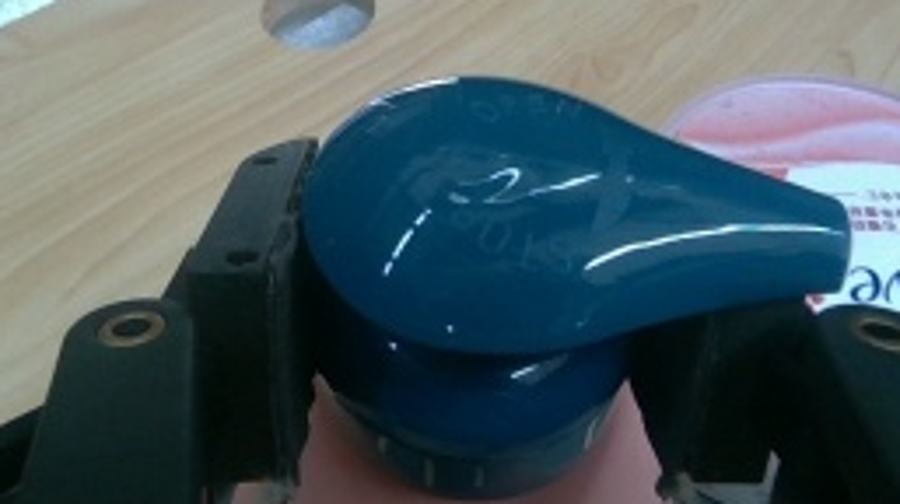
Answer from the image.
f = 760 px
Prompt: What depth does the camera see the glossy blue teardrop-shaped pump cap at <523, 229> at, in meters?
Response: Approx. 0.077 m.

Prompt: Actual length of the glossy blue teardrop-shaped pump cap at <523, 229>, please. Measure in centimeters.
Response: Approx. 5.6 cm.

